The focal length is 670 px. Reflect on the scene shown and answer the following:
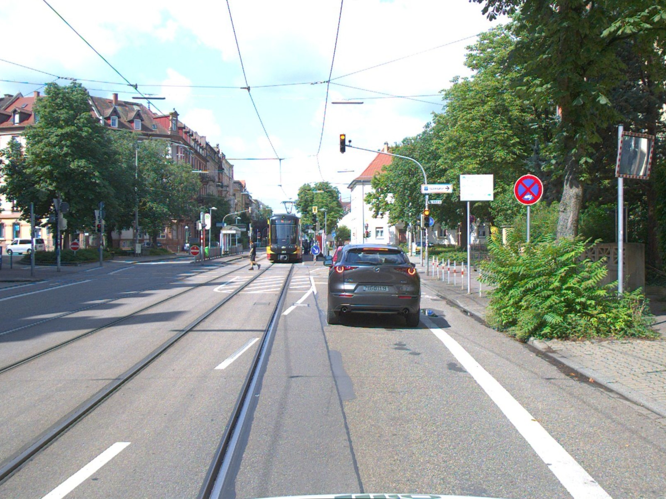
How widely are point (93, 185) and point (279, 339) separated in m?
46.0

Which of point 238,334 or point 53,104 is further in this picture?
point 53,104

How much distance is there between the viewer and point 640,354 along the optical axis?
955 cm

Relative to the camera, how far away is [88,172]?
51.2 meters

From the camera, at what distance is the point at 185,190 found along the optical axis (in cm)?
7567

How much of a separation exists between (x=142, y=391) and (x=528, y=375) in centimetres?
456

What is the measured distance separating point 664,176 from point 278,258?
3605 centimetres

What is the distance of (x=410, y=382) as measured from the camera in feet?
24.9

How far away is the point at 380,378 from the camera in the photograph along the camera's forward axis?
7775 mm

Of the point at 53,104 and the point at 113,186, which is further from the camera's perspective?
the point at 113,186

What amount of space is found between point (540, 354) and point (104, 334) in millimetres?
7088

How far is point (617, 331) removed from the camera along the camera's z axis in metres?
10.9

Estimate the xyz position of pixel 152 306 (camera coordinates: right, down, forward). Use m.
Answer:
(-4.40, 1.33, 16.55)

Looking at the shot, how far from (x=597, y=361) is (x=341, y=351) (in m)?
3.58

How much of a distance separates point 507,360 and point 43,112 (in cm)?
5085

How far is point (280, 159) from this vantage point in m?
35.7

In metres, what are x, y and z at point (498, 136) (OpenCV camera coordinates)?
(9.31, -6.03, 37.42)

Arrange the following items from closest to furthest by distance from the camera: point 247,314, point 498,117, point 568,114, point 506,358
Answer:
point 506,358, point 568,114, point 247,314, point 498,117

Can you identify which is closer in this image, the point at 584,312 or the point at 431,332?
the point at 584,312

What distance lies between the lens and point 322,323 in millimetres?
13024

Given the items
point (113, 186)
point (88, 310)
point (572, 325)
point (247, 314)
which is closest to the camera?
point (572, 325)

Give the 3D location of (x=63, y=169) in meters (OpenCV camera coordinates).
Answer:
(-20.17, -5.72, 50.95)

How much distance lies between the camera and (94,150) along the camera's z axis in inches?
2085
